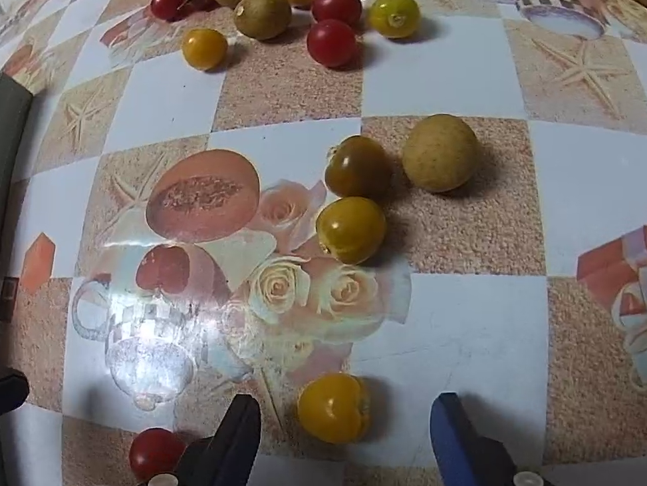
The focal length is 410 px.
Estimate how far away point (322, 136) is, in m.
0.151
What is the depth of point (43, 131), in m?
0.190
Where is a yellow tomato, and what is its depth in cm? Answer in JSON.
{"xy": [334, 408], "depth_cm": 11.5}
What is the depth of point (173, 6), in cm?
17.6
